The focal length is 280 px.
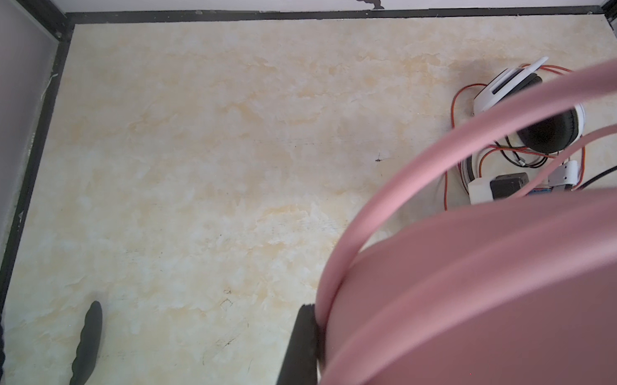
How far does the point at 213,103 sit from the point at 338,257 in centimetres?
46.8

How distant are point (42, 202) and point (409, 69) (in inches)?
25.05

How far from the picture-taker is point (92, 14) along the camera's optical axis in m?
0.527

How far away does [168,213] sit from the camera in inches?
17.09

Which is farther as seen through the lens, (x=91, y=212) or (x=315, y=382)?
(x=91, y=212)

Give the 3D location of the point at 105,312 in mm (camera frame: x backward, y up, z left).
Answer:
(-402, -147, 270)

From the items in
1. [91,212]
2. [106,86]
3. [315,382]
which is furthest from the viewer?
[106,86]

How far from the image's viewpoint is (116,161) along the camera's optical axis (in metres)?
0.451

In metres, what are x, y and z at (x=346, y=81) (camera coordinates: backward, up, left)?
(-0.498, 0.194, -0.071)

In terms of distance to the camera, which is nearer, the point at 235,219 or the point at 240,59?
the point at 235,219

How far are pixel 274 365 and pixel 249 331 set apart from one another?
5.3cm

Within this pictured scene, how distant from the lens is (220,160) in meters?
0.456

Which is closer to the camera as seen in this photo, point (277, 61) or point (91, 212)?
point (91, 212)

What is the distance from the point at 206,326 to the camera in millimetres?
400

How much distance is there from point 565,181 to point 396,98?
28.6 centimetres

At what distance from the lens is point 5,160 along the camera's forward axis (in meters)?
0.464

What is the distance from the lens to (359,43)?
52.0cm

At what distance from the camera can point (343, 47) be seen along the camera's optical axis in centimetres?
51.7

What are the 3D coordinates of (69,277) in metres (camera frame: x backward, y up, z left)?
(-0.410, -0.106, 0.326)

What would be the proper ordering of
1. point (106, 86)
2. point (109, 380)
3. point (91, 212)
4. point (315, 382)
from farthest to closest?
1. point (106, 86)
2. point (91, 212)
3. point (109, 380)
4. point (315, 382)

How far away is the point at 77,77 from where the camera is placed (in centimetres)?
48.5

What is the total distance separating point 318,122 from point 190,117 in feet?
0.714

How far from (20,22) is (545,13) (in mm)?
1046
